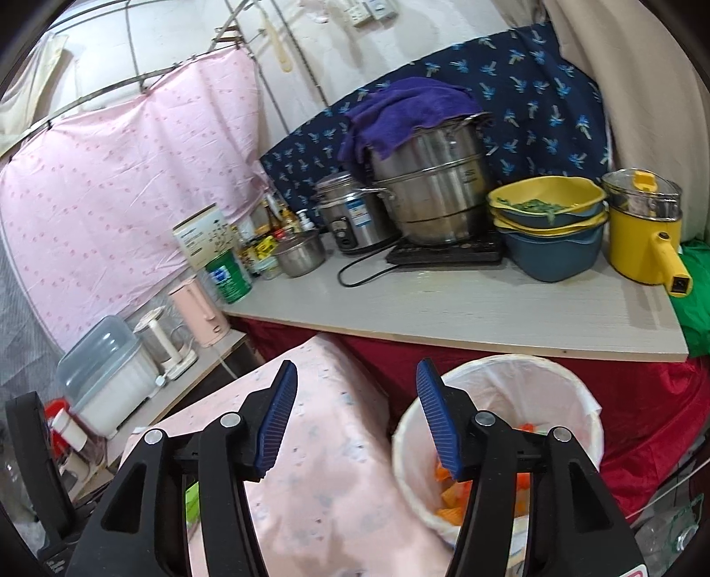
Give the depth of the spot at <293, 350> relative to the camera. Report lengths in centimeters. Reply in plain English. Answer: Its depth is about 59.7 centimetres.
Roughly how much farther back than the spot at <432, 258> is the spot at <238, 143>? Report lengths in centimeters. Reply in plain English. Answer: Just about 48.7 centimetres.
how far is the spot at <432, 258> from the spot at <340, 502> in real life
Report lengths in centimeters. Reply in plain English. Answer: 49.1 centimetres or so.
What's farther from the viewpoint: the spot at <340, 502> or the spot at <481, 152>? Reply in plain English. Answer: It would be the spot at <481, 152>.
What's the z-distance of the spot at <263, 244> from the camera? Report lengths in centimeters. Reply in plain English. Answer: 114.0 centimetres.
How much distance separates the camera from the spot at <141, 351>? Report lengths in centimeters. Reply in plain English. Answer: 70.0 centimetres, roughly.
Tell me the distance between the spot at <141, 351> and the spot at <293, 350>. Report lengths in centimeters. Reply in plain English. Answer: 59.3 centimetres
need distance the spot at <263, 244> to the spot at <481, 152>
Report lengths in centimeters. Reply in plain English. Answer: Roughly 94.5 centimetres.
